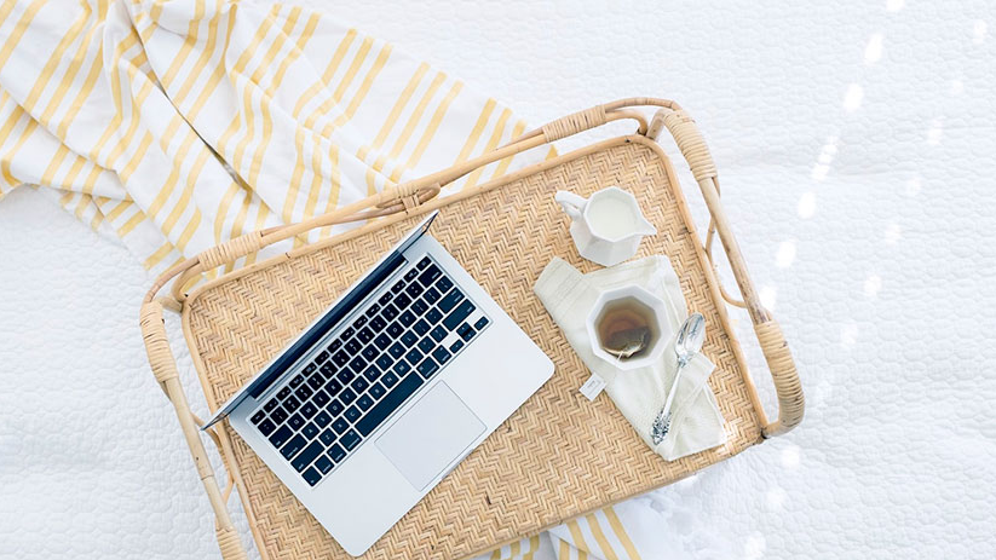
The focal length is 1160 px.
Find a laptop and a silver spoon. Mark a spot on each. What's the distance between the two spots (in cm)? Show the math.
Laptop: at (387, 390), depth: about 132.7 cm
Silver spoon: at (684, 356), depth: about 131.0 cm
Difference across the image: about 33.8 cm
Depth difference = 132.7 - 131.0 = 1.7 cm
Total distance = sqrt(difference across the image^2 + depth difference^2) = sqrt(33.8^2 + 1.7^2) = 33.8 cm
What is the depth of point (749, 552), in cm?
154.9
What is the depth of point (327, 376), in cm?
132.5
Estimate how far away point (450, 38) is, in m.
1.662
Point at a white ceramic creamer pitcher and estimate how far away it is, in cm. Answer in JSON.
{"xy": [605, 224], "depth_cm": 132.6}
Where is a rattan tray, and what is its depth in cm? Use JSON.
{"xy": [534, 438], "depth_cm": 133.3}
